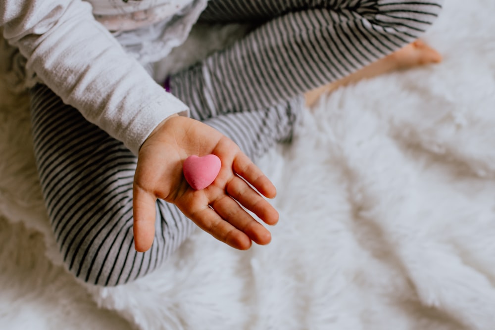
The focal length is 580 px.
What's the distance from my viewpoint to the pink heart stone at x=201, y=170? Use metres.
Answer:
0.411
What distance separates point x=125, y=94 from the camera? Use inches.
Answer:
17.9
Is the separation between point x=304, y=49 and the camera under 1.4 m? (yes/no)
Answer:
yes
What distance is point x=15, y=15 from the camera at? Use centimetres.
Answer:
44.5
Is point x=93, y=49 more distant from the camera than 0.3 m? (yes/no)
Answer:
yes
